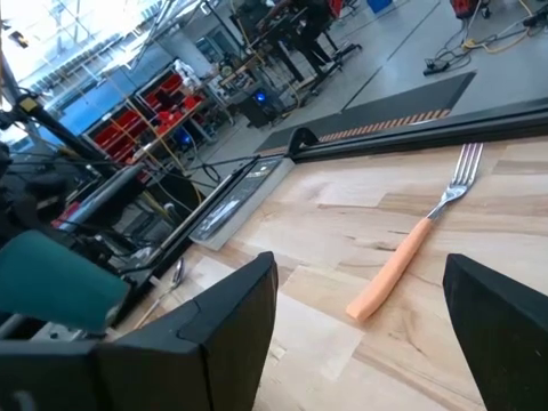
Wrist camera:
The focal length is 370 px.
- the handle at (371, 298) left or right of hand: right
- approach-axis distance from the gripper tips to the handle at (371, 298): 159 mm
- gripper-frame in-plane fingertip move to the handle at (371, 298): 22 mm right; 116 mm down
